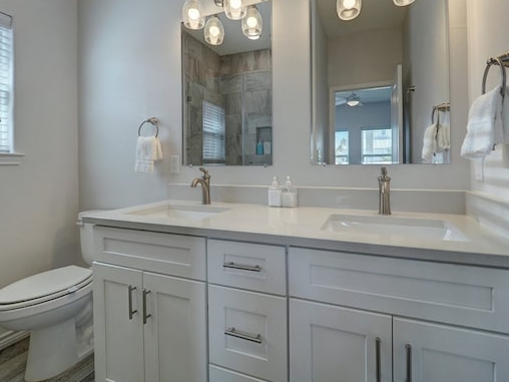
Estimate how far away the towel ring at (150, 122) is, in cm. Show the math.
Endpoints: (138, 127), (159, 127)
Real size ≈ 13.7 cm
Apparent size = 159 - 138 = 21 px
Focal length ≈ 280 px
Distance = focal length × real size / apparent size = 280 × 13.7 / 21 = 182.7 cm
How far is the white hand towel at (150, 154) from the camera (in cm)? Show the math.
Endpoints: (148, 136), (148, 173)
Real size ≈ 23.4 cm
Apparent size = 173 - 136 = 37 px
Distance = focal length × real size / apparent size = 280 × 23.4 / 37 = 177.1 cm
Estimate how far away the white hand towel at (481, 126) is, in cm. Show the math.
Endpoints: (495, 87), (479, 158)
Real size ≈ 21.3 cm
Apparent size = √((495 - 479)² + (158 - 87)²) = 73 px
Distance = focal length × real size / apparent size = 280 × 21.3 / 73 = 81.7 cm
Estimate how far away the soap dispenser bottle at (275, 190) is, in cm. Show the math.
Endpoints: (274, 176), (275, 207)
Real size ≈ 15.9 cm
Apparent size = √((275 - 274)² + (207 - 176)²) = 31 px
Distance = focal length × real size / apparent size = 280 × 15.9 / 31 = 143.6 cm
